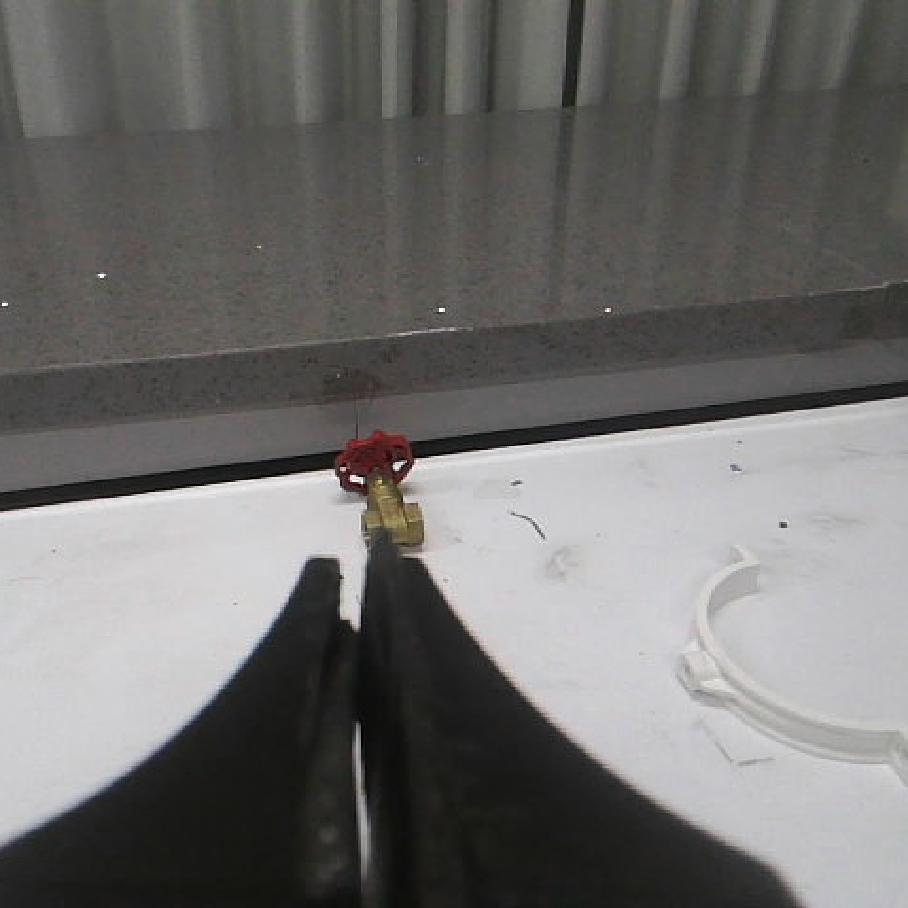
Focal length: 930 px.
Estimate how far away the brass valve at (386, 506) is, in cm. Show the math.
True span ≈ 3.0 cm
Edges: (367, 506), (419, 506)
Span in pixels = 419 - 367 = 52 px
Distance from the camera = focal length · true span / span in pixels = 930 · 3.0 / 52 = 53.7 cm
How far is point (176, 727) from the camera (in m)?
0.429
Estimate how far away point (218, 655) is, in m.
0.479
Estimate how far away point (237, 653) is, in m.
0.480
